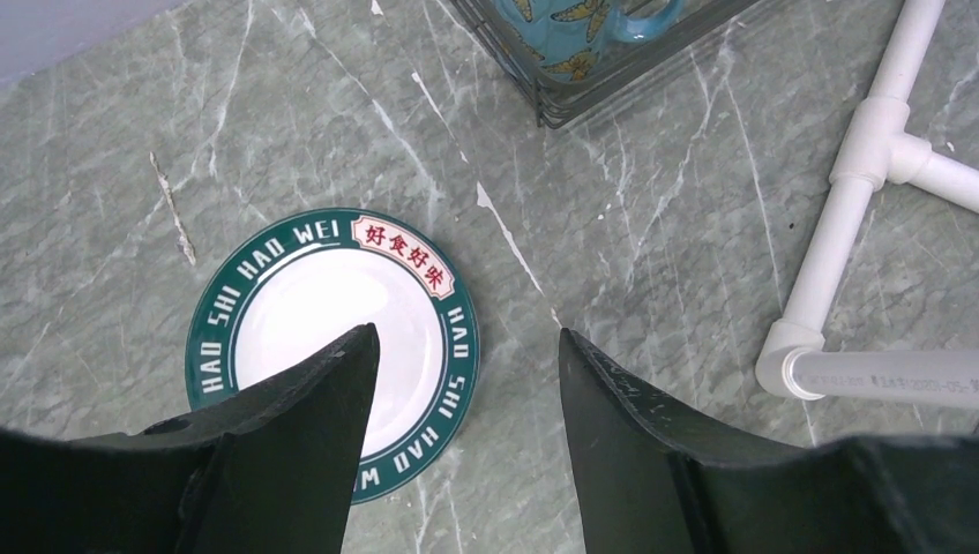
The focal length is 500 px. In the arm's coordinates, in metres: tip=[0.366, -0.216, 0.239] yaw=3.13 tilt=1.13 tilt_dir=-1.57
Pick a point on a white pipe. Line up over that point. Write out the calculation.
White pipe: pixel (923, 377)
Spot straight below the gripper: (485, 376)
Offset right in the picture ≈ 0.194 m
Offset up in the picture ≈ -0.007 m
Picture right, in the arm's axes = (cos(yaw), sin(yaw)) = (cos(3.13), sin(3.13)) = (-1.000, 0.012)
Picture up, in the arm's axes = (-sin(yaw), cos(yaw)) = (-0.012, -1.000)
Move = offset right * picture right + offset up * picture up = 0.194 * (-1.000, 0.012) + (-0.007) * (-0.012, -1.000) = (-0.194, 0.009) m
Goal = tip + move = (0.366, -0.216) + (-0.194, 0.009) = (0.172, -0.207) m
Distance to move = sqrt((-0.194)^2 + 0.009^2) = 0.194 m
Lined up before moving (within 0.02 m)? 0.194 >= 0.02, so no
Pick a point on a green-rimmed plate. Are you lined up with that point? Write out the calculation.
Green-rimmed plate: pixel (344, 264)
Spot straight below the gripper: (485, 376)
Offset right in the picture ≈ -0.102 m
Offset up in the picture ≈ 0.077 m
Picture right, in the arm's axes = (cos(yaw), sin(yaw)) = (cos(3.13), sin(3.13)) = (-1.000, 0.012)
Picture up, in the arm's axes = (-sin(yaw), cos(yaw)) = (-0.012, -1.000)
Move = offset right * picture right + offset up * picture up = -0.102 * (-1.000, 0.012) + 0.077 * (-0.012, -1.000) = (0.101, -0.078) m
Goal = tip + move = (0.366, -0.216) + (0.101, -0.078) = (0.467, -0.294) m
Distance to move = sqrt(0.101^2 + (-0.078)^2) = 0.128 m
Lined up (within 0.02 m)? 0.128 >= 0.02, so no
